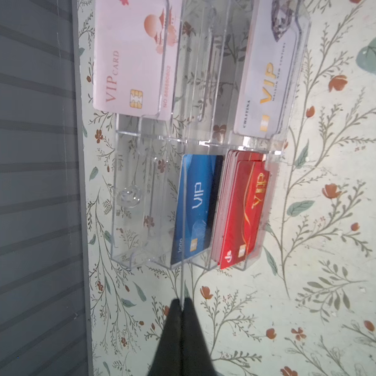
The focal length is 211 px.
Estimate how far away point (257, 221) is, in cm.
19.1
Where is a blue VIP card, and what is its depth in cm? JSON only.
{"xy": [197, 202], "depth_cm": 17.7}
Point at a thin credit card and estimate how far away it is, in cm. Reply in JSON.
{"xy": [182, 228], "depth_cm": 17.0}
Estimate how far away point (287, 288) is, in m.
0.199
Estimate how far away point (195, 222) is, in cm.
18.1
